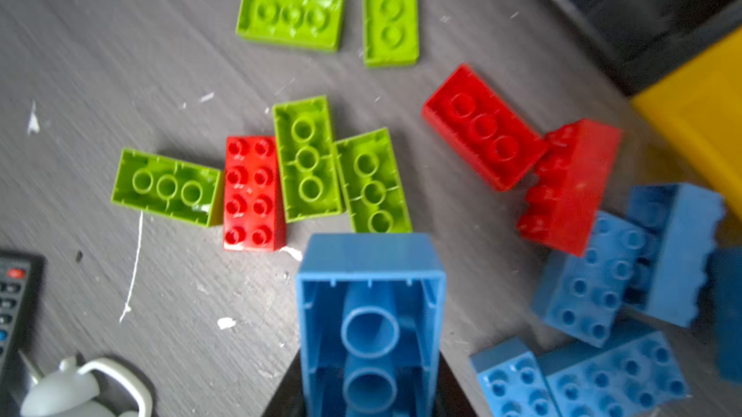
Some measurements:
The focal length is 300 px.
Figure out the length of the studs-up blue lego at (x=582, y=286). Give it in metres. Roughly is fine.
approx. 0.06 m
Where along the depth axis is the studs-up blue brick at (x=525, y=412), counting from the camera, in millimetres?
approx. 160 mm
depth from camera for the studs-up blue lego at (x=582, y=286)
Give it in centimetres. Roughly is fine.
approx. 16 cm
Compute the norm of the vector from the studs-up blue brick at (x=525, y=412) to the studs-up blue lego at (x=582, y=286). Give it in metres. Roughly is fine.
approx. 0.07 m
